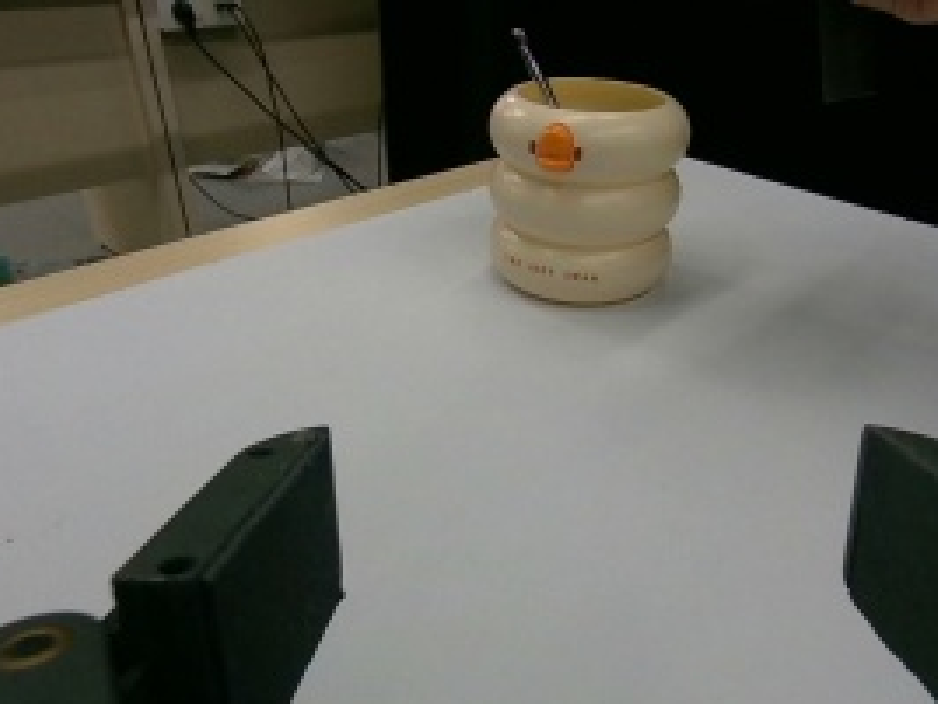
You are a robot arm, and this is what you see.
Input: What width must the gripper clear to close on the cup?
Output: 0.098 m
